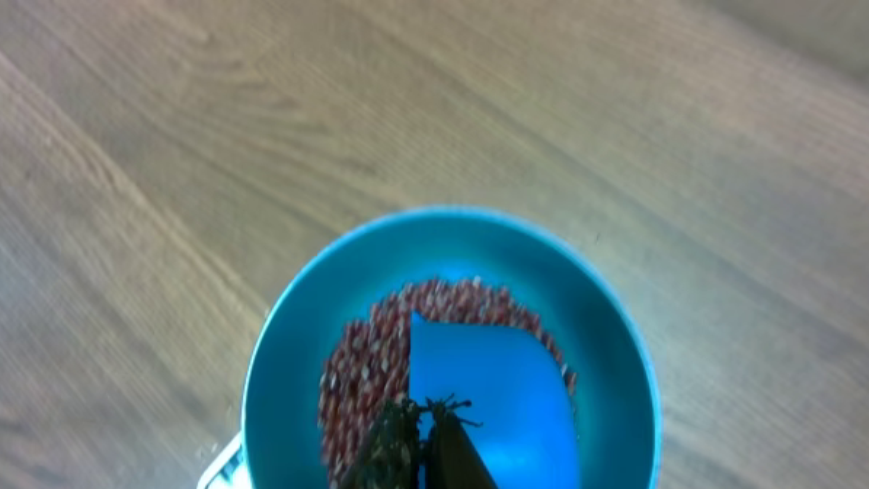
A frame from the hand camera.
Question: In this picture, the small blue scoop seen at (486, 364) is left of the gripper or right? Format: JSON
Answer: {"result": "right"}

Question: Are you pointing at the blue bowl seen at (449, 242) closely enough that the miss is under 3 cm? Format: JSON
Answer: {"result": true}

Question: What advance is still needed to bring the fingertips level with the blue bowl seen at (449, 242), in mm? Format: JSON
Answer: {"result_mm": 144}

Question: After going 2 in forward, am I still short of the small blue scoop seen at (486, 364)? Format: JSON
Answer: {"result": false}

